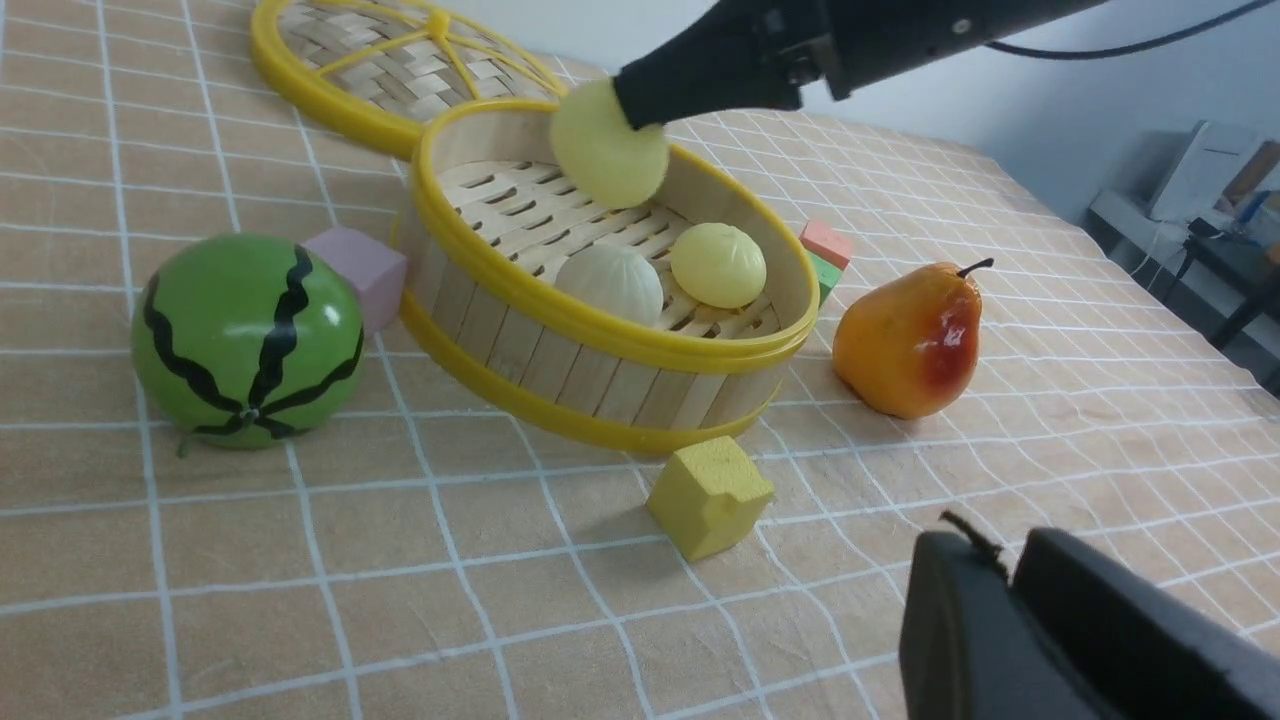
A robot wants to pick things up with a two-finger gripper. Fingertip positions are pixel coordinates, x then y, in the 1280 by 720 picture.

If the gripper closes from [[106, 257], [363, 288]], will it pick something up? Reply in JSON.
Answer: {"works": false, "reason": "slips"}

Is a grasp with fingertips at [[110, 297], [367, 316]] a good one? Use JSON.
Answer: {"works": true}

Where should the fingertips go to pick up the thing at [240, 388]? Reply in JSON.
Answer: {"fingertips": [[107, 342], [380, 340]]}

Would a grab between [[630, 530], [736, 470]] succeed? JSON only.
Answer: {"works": true}

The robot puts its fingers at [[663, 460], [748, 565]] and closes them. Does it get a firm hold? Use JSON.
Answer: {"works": true}

